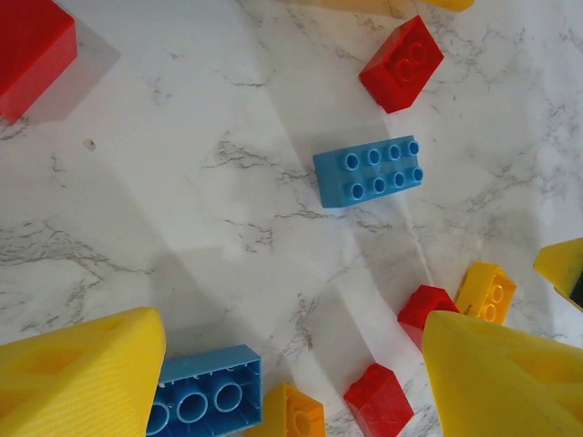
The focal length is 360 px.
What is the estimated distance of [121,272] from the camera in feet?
0.510

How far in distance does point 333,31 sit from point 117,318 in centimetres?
19.6

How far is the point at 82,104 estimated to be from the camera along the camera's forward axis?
0.147m

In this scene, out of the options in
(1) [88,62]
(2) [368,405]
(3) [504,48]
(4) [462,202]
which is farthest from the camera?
(3) [504,48]

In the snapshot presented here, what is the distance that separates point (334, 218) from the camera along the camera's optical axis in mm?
212

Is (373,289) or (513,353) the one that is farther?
(373,289)

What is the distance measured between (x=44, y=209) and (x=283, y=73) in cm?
13.2

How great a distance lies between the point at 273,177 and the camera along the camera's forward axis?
0.192m

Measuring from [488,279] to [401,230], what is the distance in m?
0.082

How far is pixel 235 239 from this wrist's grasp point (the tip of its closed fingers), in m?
0.093

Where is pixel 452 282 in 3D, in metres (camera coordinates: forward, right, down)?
(0.266, 0.121, 0.049)

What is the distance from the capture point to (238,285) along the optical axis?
18.2cm

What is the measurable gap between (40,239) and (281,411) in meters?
0.133

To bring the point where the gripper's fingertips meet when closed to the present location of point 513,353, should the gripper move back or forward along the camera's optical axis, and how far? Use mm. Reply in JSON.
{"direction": "back", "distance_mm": 26}

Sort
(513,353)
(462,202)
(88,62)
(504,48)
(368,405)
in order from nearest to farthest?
1. (513,353)
2. (88,62)
3. (368,405)
4. (462,202)
5. (504,48)

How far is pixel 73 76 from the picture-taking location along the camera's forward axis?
0.478ft

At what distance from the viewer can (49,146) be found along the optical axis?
14.2 centimetres

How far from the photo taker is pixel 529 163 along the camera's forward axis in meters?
0.318

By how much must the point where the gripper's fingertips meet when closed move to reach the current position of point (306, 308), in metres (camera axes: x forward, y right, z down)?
(0.108, 0.008, 0.022)

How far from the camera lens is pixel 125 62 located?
0.155 meters

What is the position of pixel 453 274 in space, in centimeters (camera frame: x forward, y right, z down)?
(26.7, 12.2, 4.3)

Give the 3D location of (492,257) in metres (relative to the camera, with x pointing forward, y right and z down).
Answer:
(0.291, 0.166, 0.033)

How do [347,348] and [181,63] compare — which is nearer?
[181,63]

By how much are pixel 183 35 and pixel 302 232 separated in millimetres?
116

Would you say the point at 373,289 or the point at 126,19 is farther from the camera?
the point at 373,289

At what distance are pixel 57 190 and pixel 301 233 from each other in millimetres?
117

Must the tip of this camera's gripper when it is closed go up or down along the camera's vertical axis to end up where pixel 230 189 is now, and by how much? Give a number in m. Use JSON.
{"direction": "up", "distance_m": 0.043}
